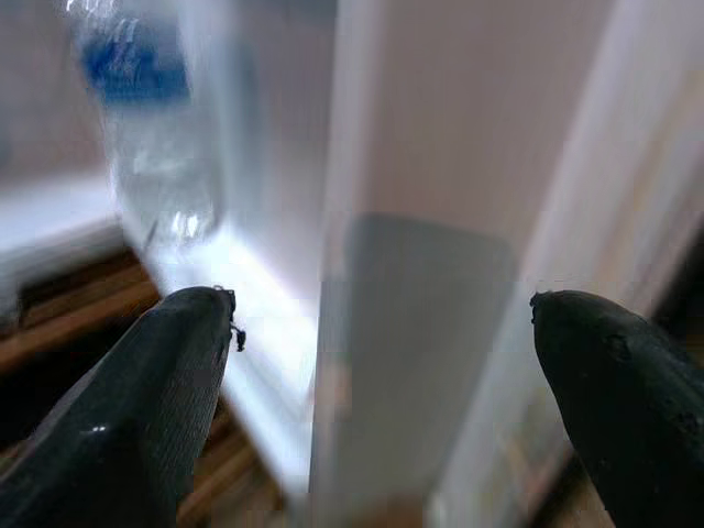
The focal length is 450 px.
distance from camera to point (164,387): 2.6 in
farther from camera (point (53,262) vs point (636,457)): Point (53,262)
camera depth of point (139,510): 2.4 in
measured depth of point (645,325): 3.0 in
